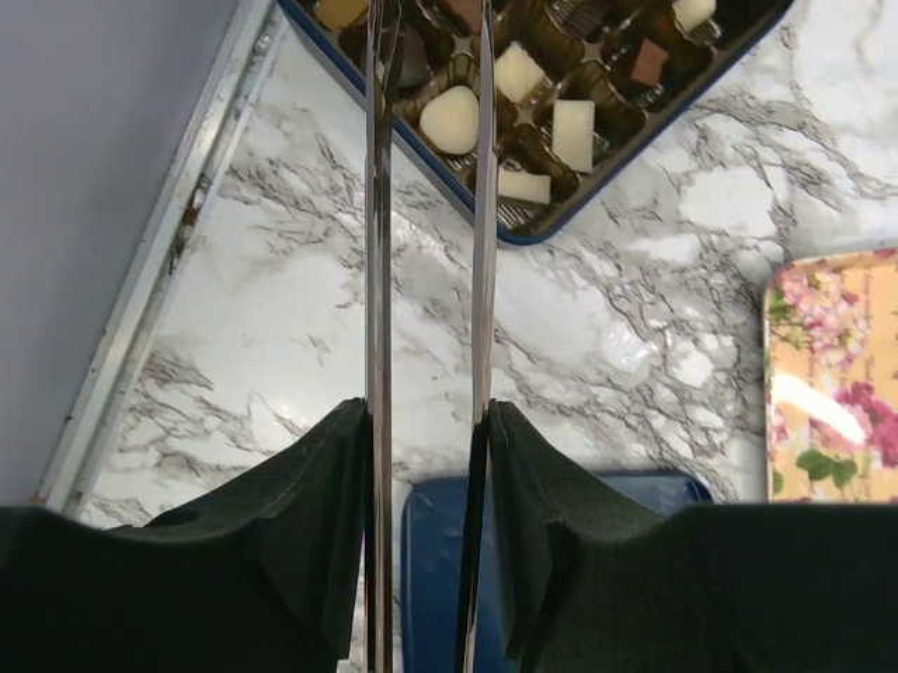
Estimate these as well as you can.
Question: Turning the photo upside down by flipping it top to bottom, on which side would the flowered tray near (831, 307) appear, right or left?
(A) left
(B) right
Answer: B

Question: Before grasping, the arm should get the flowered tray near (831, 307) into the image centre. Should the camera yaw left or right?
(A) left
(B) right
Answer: B

